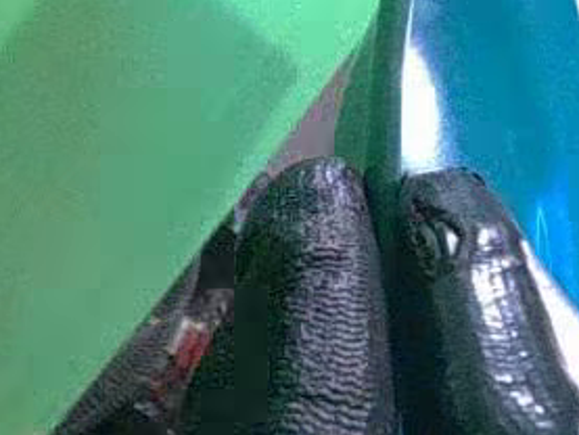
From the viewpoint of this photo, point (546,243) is 0.24 m away.
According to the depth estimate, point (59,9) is 0.42 m from the camera.
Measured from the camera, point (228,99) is 0.57 m away.
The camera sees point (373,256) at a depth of 0.08 m.
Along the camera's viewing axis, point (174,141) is 0.55 m out.
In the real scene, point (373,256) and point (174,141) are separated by 0.48 m, point to point.
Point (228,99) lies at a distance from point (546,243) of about 0.36 m.
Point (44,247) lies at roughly 0.51 m from the camera.
